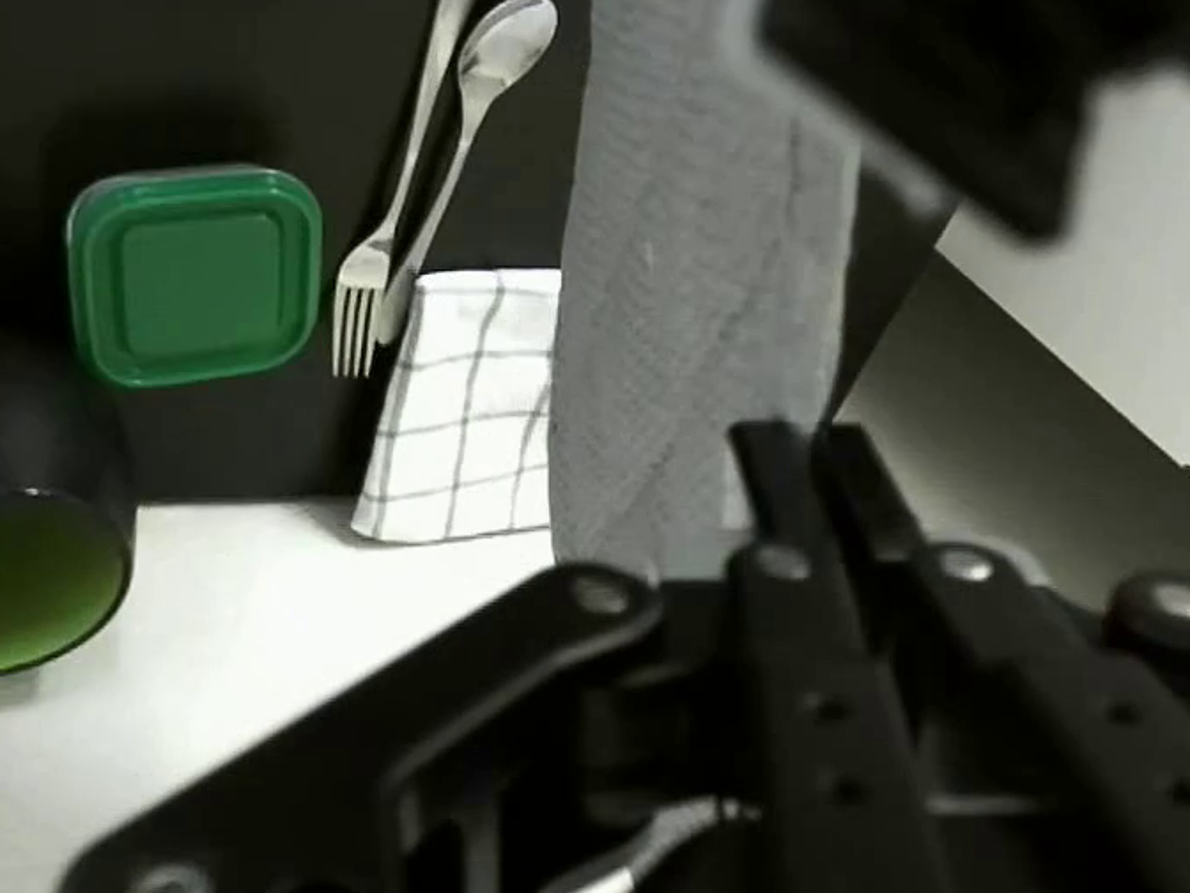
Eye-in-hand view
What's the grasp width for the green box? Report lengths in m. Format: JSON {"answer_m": 0.091}
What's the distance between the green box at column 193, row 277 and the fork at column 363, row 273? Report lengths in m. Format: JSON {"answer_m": 0.087}
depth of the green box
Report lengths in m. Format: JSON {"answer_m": 0.477}
